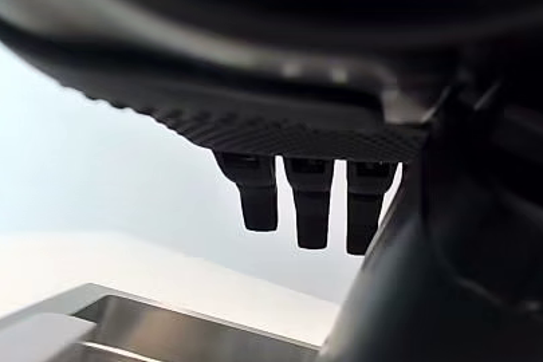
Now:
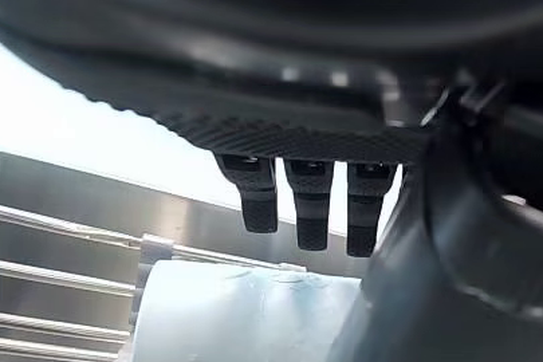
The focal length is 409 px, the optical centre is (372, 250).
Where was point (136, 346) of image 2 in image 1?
out of view
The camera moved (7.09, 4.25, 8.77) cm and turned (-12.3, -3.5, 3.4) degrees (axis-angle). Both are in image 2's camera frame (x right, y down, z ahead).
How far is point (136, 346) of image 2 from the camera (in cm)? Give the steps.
Same point in image 1: out of view, so can't triangulate
Depth ≈ 14.4 cm
